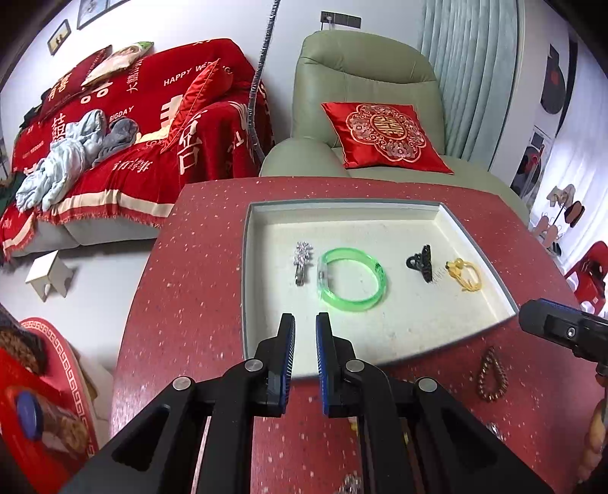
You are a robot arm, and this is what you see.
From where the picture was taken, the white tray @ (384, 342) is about 198 mm away.
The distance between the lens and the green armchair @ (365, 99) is 831 mm.
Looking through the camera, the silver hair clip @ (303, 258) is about 257 mm away.
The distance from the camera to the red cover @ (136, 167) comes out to 652 mm.
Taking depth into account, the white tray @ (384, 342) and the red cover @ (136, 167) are 936 mm apart.
